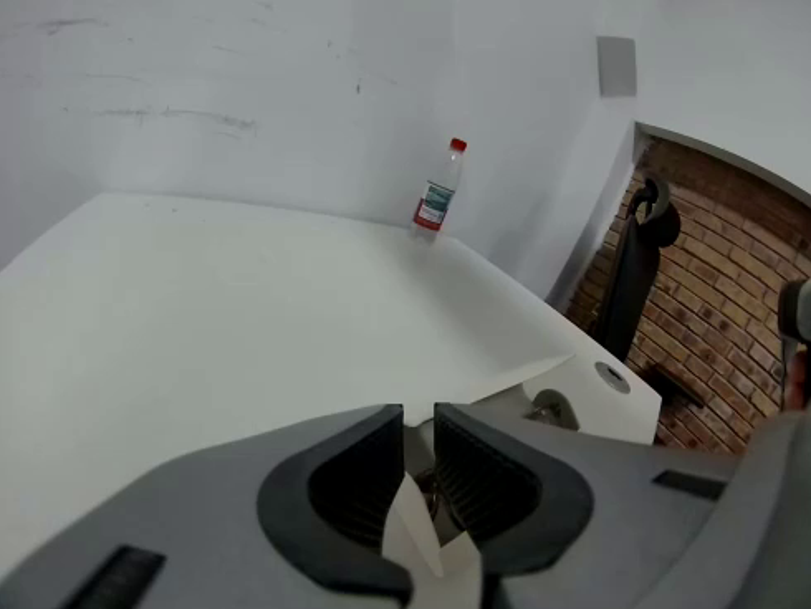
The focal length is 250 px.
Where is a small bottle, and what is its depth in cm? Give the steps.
Position in the image: (441, 189)
Edges: (421, 235), (459, 140)
Size in the image = sqrt((459 - 421)^2 + (235 - 140)^2) = 102 px
Physical size: about 22.0 cm
Depth = focal length * physical size / size in the image = 250 * 22.0 / 102 = 53.9 cm
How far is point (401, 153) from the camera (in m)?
0.526
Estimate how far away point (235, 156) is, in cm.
36.6
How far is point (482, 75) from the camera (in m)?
0.507
